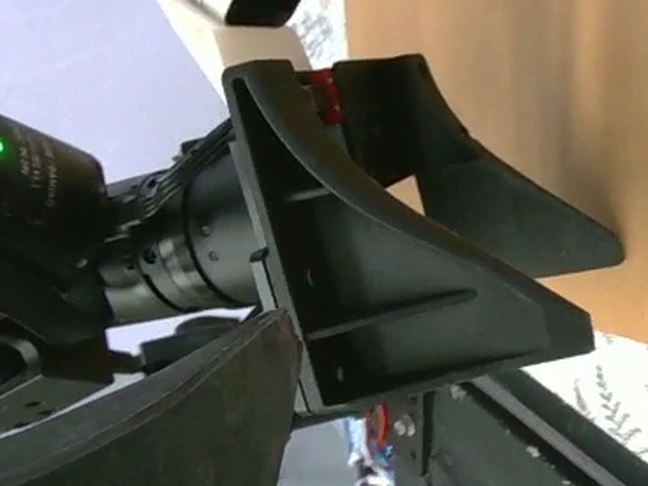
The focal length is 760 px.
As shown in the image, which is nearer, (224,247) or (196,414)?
(196,414)

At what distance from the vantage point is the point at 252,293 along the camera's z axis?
284mm

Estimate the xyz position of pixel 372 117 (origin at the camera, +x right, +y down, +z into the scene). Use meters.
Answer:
(0.019, -0.048, 0.295)

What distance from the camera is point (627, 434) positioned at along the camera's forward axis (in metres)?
0.299

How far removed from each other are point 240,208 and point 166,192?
0.114ft

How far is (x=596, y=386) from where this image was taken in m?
0.316

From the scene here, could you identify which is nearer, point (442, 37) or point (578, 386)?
point (578, 386)

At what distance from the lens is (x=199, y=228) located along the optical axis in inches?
10.95

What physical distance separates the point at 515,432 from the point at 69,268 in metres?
0.230

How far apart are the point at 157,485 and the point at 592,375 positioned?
0.261 meters

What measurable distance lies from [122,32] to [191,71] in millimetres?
66

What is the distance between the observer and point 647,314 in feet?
0.913

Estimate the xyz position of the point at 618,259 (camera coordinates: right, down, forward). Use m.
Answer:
(0.115, 0.007, 0.284)

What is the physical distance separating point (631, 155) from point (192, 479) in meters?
0.228

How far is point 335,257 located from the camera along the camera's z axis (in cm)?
22.6

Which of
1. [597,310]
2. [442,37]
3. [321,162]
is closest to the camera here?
[321,162]

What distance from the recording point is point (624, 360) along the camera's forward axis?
296 millimetres

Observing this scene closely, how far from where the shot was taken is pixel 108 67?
738 millimetres

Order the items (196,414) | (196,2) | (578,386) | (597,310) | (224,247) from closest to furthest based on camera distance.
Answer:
(196,414), (196,2), (224,247), (597,310), (578,386)

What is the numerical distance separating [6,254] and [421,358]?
0.131m

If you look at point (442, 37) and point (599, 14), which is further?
point (442, 37)

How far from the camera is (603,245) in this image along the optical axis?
28.5cm

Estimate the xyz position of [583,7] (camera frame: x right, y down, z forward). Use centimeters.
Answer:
(10.5, -9.6, 29.5)
